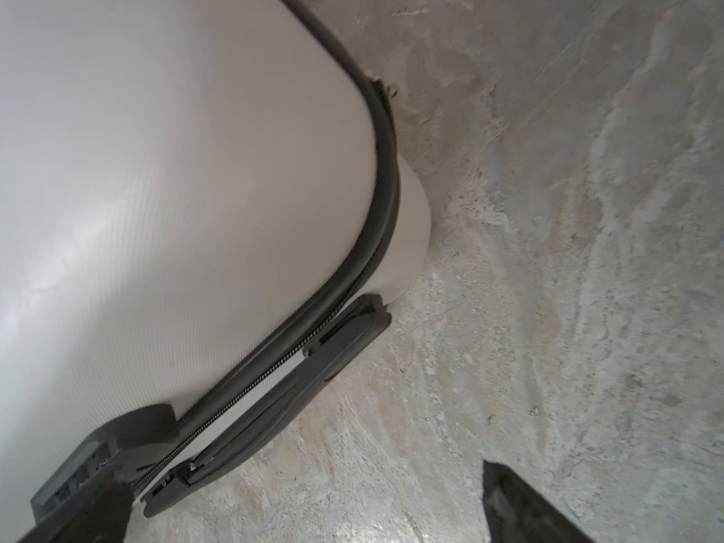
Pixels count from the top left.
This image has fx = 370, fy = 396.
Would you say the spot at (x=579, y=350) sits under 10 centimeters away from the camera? no
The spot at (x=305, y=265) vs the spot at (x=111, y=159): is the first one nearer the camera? no
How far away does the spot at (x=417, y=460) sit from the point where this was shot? approximately 23.3 centimeters
